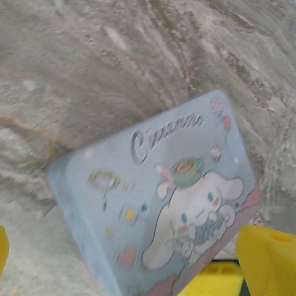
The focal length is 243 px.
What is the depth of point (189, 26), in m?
0.330
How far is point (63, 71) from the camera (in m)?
0.235
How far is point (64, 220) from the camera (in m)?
0.220
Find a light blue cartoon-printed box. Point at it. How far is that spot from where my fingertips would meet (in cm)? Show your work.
Where the fingertips would meet: pixel (121, 239), depth ~ 9.3 cm
Light blue cartoon-printed box: pixel (122, 203), depth ~ 16.5 cm
Ahead = object depth - fingertip depth = 16.5 - 9.3 = 7.2 cm
Right of the fingertips ~ 0.1 cm
Down from the fingertips ~ 0.2 cm
Straight-line distance = sqrt(ahead**2 + right**2 + down**2) = sqrt(7.2**2 + 0.1**2 + 0.2**2) = 7.2 cm
